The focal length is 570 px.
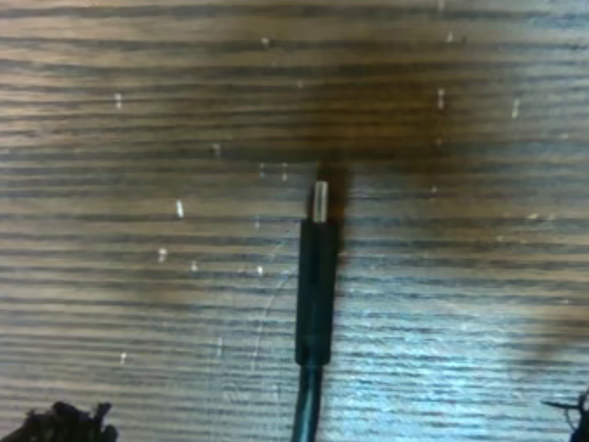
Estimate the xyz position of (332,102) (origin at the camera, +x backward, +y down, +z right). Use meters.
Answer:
(-0.105, -0.022, 0.007)

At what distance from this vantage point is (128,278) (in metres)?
0.125

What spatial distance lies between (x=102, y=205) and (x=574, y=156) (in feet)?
0.305

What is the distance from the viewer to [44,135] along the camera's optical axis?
118 millimetres

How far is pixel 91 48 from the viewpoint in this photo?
0.363ft

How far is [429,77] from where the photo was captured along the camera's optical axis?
0.100 m

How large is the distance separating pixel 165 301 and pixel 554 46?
0.302ft

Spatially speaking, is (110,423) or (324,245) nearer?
(324,245)

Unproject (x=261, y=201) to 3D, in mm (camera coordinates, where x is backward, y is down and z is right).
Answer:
(-114, -4, -6)

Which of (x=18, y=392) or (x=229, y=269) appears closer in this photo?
(x=229, y=269)

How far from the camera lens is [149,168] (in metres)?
0.116

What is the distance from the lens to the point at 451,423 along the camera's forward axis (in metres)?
0.121

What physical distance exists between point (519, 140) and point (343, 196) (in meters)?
0.034

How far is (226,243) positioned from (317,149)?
0.090 ft

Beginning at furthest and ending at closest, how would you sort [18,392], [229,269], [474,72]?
[18,392], [229,269], [474,72]

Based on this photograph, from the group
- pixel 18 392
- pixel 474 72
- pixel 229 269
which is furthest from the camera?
pixel 18 392

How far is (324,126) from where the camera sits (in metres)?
0.107

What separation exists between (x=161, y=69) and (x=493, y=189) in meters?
0.066

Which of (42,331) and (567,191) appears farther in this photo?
(42,331)

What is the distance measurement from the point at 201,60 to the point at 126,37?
0.049 ft

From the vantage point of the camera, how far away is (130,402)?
135 mm

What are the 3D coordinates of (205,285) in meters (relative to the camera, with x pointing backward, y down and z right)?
(-0.122, 0.014, -0.019)

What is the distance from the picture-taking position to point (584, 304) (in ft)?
0.351
